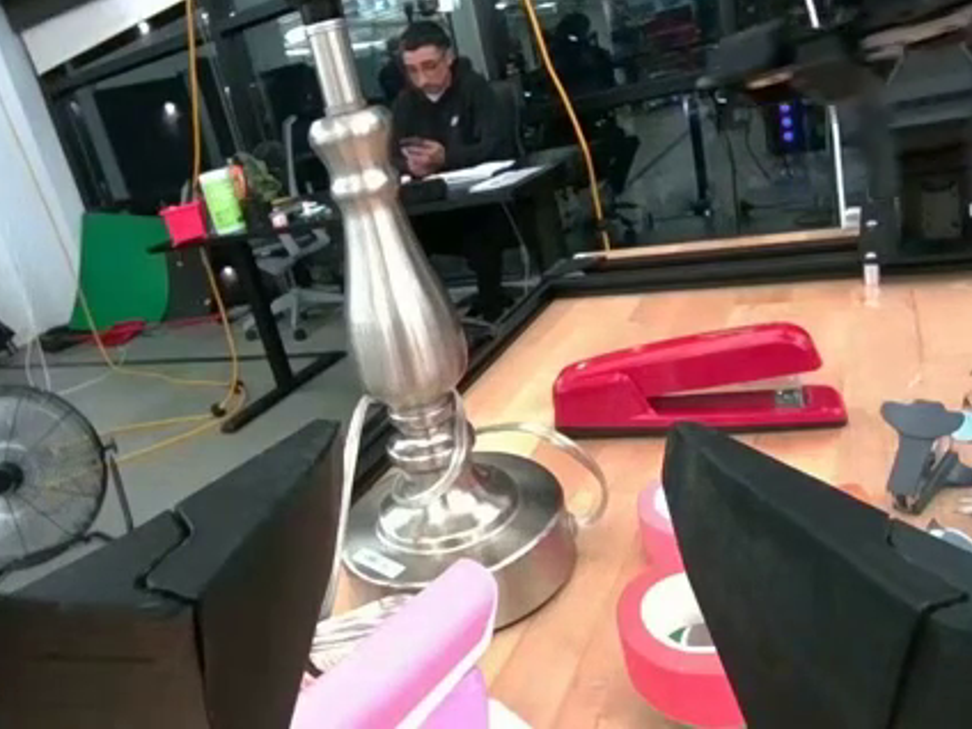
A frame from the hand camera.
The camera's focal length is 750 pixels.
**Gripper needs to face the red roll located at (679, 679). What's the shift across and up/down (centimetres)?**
Right: 7.8 centimeters / down: 15.6 centimeters

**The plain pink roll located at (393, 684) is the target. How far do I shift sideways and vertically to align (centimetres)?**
Left: 2.4 centimeters / down: 13.8 centimeters

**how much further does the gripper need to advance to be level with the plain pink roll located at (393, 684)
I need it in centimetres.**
9.1 centimeters

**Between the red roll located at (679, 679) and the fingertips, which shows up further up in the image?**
The fingertips

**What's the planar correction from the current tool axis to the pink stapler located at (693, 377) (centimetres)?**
Right: 15.5 centimeters / down: 13.8 centimeters

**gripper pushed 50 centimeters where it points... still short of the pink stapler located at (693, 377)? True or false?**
False

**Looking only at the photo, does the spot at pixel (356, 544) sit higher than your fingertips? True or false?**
False

